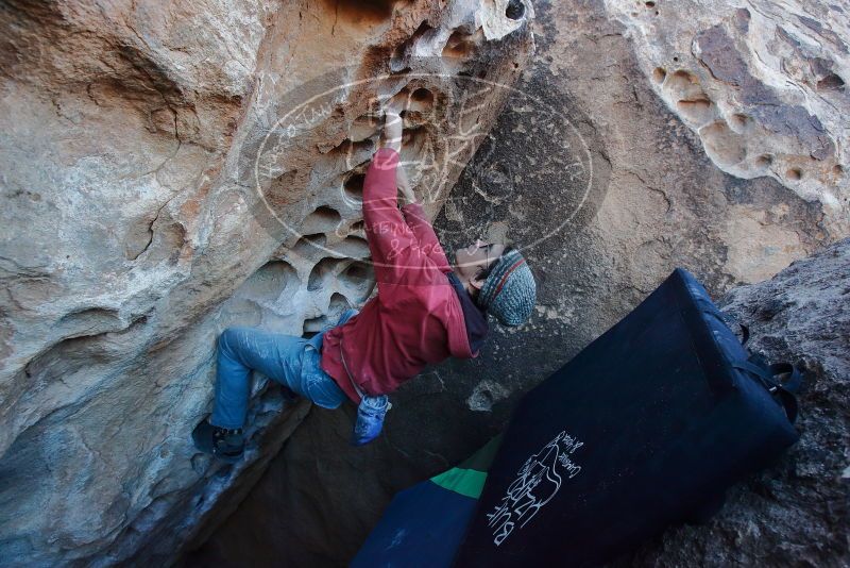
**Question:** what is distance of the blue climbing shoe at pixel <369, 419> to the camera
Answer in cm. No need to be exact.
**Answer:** Somewhere near 326cm.

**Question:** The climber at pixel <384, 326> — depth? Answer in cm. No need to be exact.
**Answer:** About 302cm.

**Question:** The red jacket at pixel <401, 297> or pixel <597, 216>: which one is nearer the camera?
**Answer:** The red jacket at pixel <401, 297>.

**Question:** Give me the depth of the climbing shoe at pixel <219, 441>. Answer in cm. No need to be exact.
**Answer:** Its depth is about 361cm.

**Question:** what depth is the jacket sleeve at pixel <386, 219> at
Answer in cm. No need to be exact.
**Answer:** It's 287cm away.

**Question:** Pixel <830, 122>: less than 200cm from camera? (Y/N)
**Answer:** N

